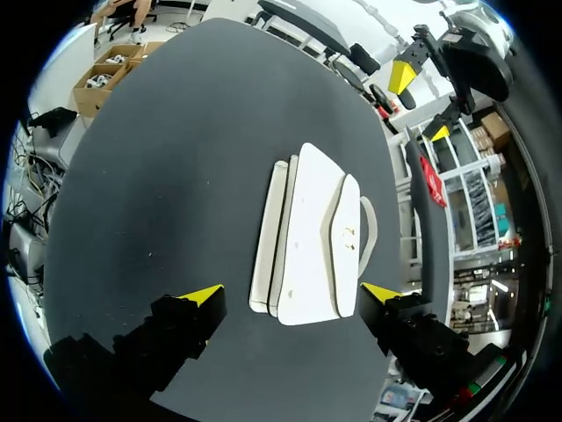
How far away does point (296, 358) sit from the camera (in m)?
0.208

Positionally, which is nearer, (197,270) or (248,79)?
(197,270)

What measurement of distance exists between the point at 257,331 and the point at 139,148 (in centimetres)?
25.8

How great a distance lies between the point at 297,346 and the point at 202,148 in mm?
288

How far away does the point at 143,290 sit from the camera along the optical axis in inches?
5.11

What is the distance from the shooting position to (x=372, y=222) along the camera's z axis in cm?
35.9

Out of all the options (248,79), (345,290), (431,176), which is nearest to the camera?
(345,290)

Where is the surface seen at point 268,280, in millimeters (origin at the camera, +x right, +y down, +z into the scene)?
(-27, 73, 208)

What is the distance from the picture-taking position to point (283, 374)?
0.621 ft

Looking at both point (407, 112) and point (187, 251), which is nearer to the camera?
point (187, 251)

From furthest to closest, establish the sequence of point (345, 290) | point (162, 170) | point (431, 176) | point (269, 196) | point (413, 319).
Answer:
point (431, 176) > point (269, 196) > point (345, 290) > point (162, 170) > point (413, 319)

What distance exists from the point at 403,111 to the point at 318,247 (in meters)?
3.775

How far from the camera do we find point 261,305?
198mm

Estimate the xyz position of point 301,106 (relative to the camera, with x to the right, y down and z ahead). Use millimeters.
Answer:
(20, -223, 325)

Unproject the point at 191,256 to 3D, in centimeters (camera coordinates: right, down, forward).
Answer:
(-10.2, 3.9, 16.9)

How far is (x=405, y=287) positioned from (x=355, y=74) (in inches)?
102.13

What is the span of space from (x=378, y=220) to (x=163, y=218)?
40.9 cm

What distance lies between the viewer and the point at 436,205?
0.966m

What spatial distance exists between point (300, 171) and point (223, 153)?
102 mm

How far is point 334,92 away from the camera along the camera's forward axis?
430 millimetres

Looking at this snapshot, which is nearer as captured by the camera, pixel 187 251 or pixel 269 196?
pixel 187 251

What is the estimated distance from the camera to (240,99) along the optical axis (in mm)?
244

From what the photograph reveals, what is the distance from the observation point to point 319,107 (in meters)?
0.361
